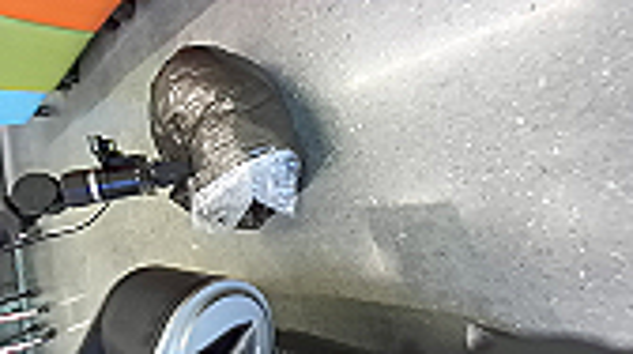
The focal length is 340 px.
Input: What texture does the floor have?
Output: The floor is gray with small, light speckles.
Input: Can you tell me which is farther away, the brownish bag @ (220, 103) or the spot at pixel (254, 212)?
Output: The spot at pixel (254, 212)
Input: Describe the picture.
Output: A dark, wrinkled, bag-like object with a whitish edge rests on a speckled gray floor, near black equipment and a colorful striped surface.
